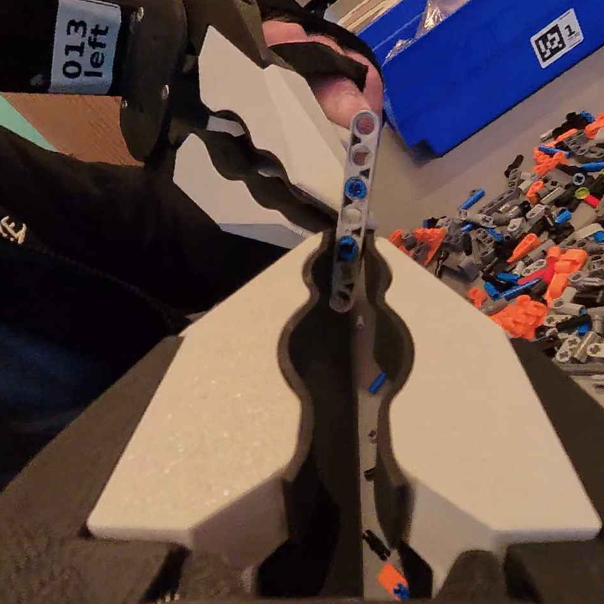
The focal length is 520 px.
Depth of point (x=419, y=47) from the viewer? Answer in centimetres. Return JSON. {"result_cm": 41.0}
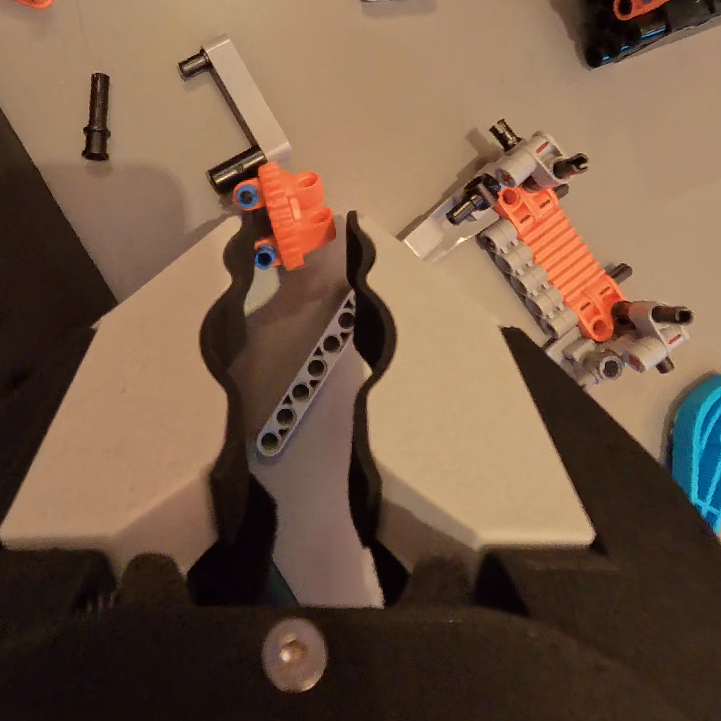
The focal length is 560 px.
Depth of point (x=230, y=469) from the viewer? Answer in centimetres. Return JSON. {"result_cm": 7.4}
